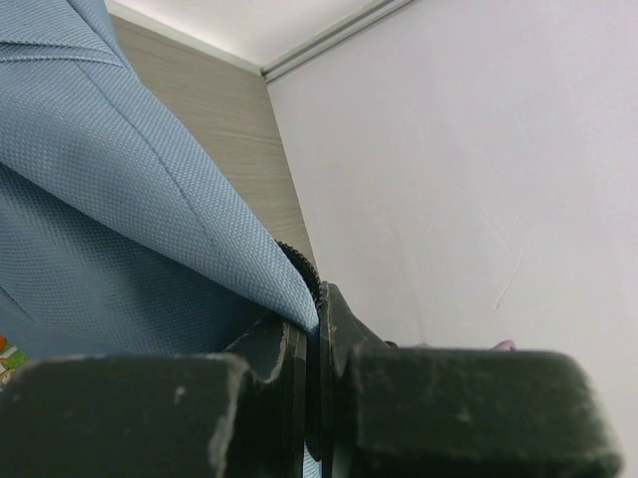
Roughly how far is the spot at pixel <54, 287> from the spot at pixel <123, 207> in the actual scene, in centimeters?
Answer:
~3.9 cm.
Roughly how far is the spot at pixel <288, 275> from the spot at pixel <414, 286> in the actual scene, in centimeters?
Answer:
~68.3 cm.
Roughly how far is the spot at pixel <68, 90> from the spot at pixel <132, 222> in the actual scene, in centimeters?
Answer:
~4.4 cm.
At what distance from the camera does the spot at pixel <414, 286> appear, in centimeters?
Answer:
~75.8 cm.
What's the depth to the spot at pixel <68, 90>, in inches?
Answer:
~4.3 in.
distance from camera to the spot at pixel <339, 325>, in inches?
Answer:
~3.8 in.
